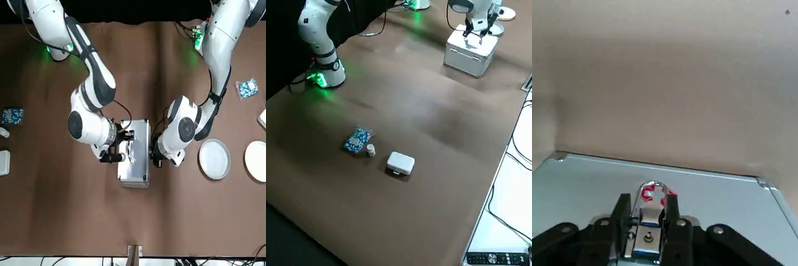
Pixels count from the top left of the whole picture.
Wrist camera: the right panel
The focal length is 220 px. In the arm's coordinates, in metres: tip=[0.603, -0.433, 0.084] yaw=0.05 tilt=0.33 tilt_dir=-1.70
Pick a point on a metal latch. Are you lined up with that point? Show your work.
Metal latch: pixel (650, 229)
Where the gripper would land: (649, 205)
Offset right in the picture ≈ 0.003 m
Offset up in the picture ≈ -0.002 m
Picture right, in the arm's axes = (cos(yaw), sin(yaw)) = (cos(0.05), sin(0.05)) = (0.999, 0.050)
Picture up, in the arm's axes = (-sin(yaw), cos(yaw)) = (-0.050, 0.999)
Move = offset right × picture right + offset up × picture up = 0.003 × (0.999, 0.050) + (-0.002) × (-0.050, 0.999) = (0.003, -0.002) m
Goal = tip + move = (0.603, -0.433) + (0.003, -0.002) = (0.606, -0.435) m
Distance to move = √(0.003² + (-0.002)²) = 0.004 m
Lined up (within 0.02 m)? 0.004 < 0.02, so yes
